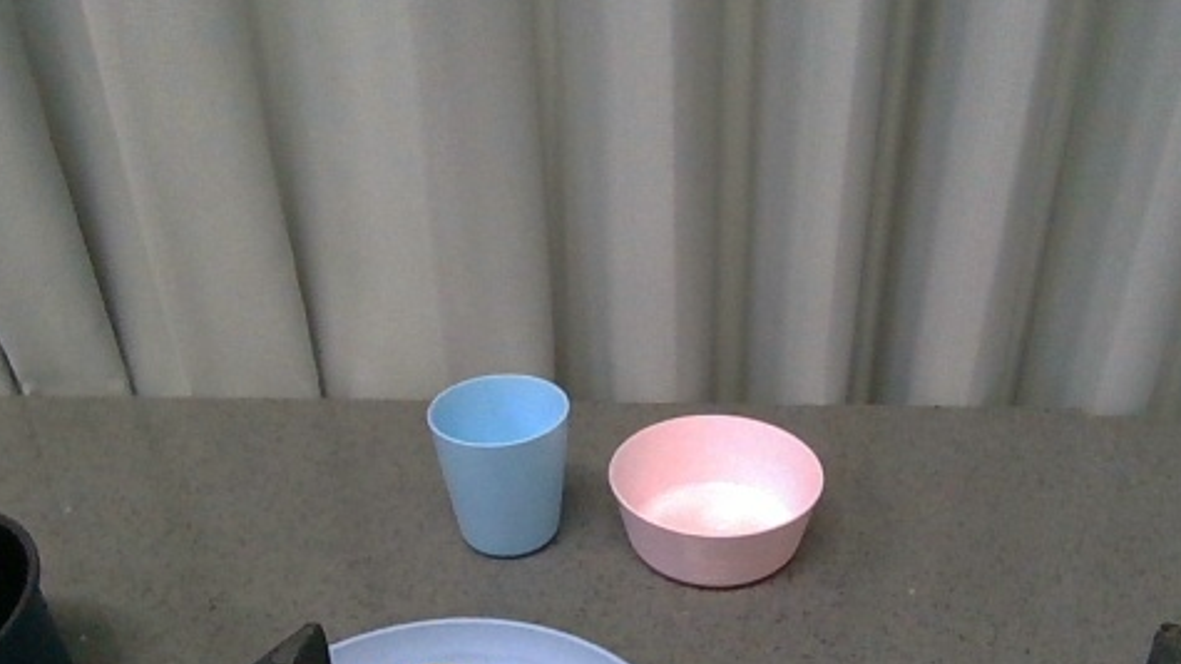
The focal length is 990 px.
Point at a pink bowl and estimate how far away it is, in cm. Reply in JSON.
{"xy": [717, 491], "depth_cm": 61.2}
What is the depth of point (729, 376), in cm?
73.8
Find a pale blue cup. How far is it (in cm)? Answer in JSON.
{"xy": [500, 513], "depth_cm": 54.1}
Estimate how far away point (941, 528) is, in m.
0.583
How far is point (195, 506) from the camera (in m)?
0.613
